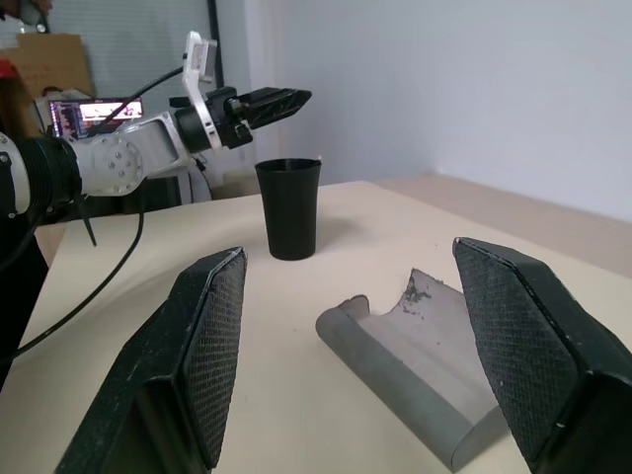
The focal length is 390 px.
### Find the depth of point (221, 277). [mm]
80

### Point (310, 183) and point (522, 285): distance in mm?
381

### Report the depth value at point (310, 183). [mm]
443

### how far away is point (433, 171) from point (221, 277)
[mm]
866

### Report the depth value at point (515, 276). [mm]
73

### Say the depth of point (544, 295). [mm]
68

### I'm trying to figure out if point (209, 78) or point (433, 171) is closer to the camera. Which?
point (209, 78)

